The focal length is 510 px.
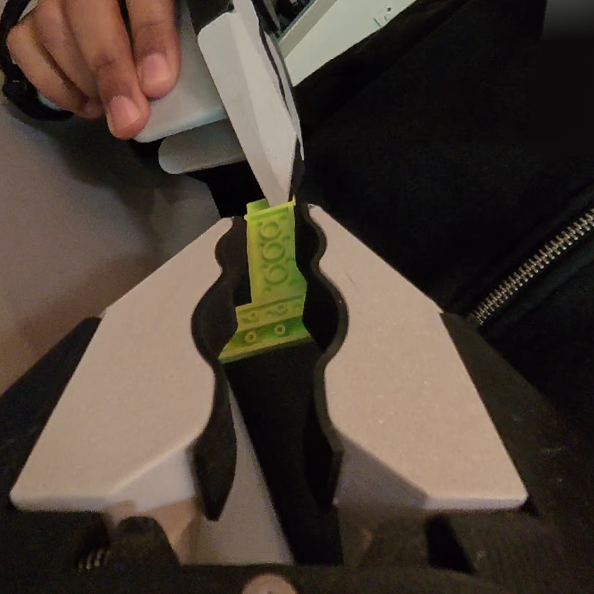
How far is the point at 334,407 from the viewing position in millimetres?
78

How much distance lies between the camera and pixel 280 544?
19.5 cm

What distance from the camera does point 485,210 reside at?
0.224 m

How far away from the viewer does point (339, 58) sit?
1.177 feet

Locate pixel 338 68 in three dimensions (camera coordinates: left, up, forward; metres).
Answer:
(-0.028, 0.164, 0.350)

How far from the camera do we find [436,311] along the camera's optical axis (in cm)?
9.7

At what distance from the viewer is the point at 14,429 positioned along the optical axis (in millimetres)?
72

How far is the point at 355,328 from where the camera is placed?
0.092 m

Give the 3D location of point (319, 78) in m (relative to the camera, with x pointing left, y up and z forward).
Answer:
(-0.016, 0.163, 0.363)

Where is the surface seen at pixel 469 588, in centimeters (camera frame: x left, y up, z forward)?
(-1.7, -2.9, 5.5)

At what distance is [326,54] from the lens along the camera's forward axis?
2989 millimetres

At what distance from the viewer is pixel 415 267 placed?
0.234 m
